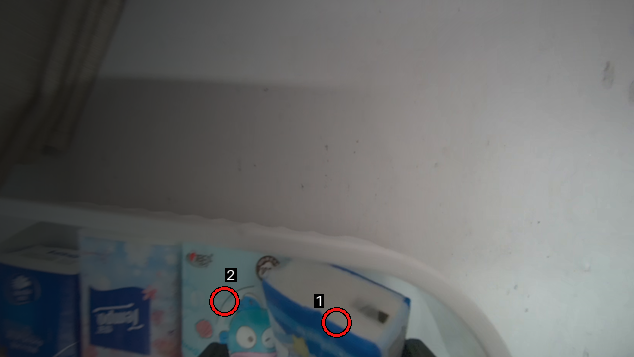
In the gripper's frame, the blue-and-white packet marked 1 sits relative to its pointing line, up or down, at 0.028 metres up.
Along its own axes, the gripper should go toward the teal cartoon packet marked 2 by 0.032 metres left and 0.006 metres up.
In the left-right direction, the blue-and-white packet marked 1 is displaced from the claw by 0.008 metres right.
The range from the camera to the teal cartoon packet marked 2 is 0.105 metres.
